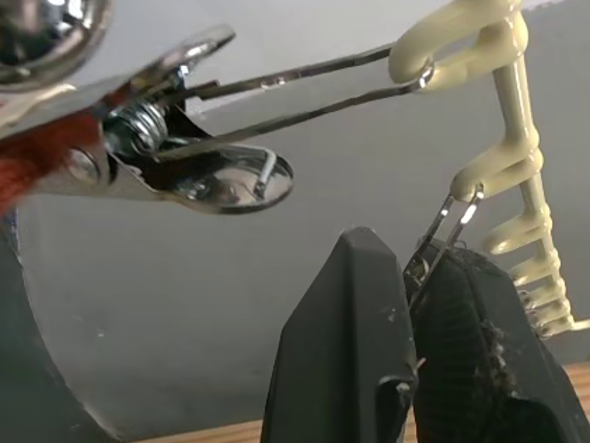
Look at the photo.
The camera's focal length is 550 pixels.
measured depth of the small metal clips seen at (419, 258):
9.7 cm
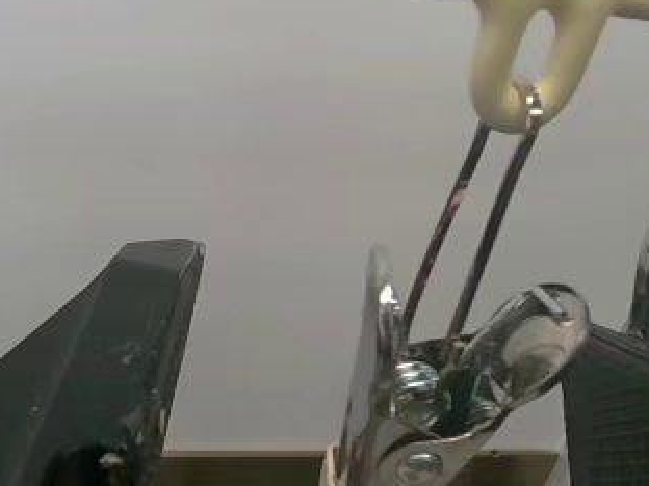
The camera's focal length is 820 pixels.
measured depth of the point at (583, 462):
9.7 cm
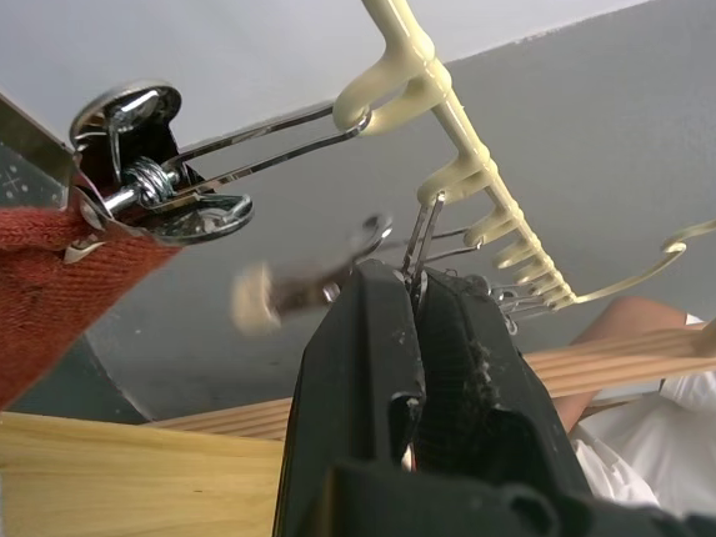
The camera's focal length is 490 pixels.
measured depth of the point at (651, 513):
5.4 cm
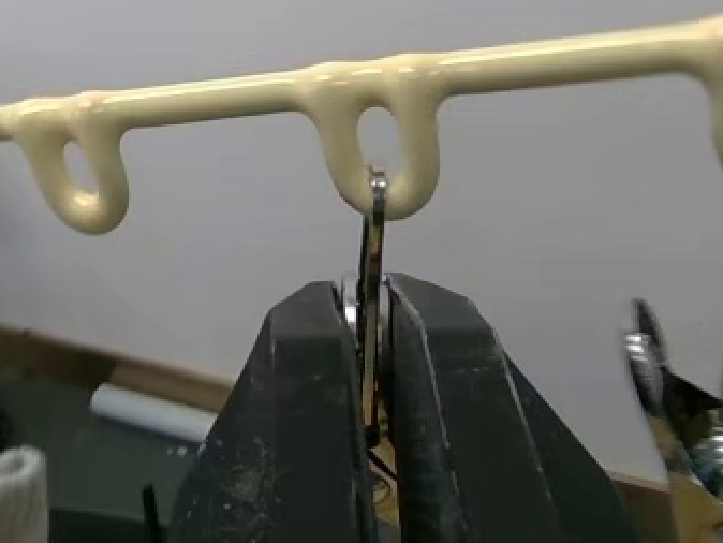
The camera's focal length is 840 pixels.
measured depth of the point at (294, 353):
8.1 cm
